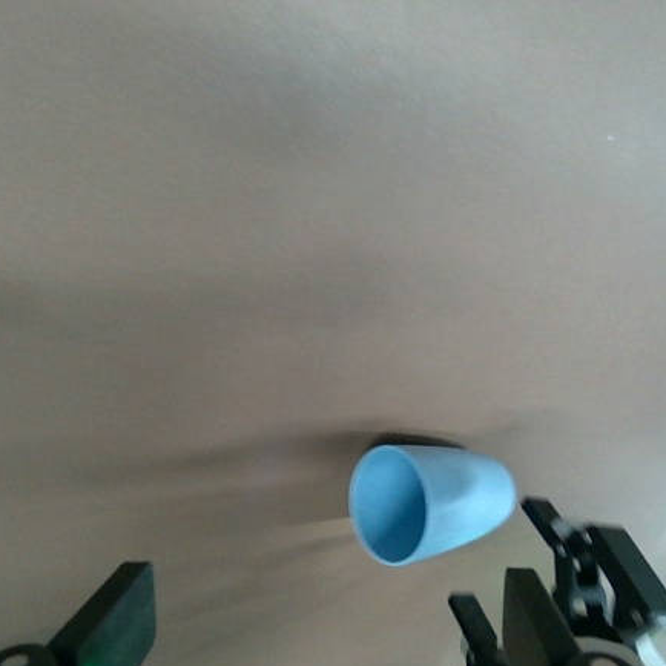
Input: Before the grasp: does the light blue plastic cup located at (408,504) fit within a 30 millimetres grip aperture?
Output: no
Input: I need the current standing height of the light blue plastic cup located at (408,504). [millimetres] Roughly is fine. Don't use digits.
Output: seventy-seven millimetres
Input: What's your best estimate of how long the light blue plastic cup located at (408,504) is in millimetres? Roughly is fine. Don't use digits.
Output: one hundred twenty-one millimetres
